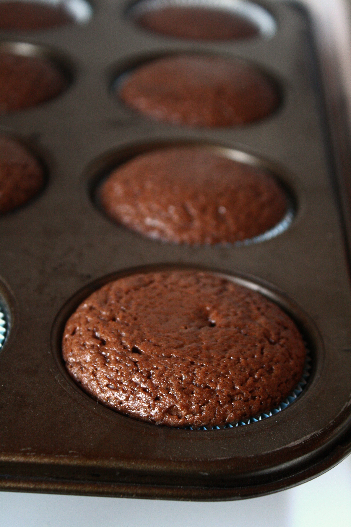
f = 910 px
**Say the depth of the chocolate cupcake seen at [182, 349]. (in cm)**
24.3 centimetres

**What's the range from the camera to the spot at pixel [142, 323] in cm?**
25.1 centimetres

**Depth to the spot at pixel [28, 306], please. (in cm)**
25.3 centimetres

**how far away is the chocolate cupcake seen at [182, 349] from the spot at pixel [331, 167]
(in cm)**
12.1 centimetres

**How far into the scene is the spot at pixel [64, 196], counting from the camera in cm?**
29.8 centimetres

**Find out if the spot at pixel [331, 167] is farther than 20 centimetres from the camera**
Yep

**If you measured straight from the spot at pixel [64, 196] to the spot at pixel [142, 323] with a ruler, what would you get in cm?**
6.7 centimetres

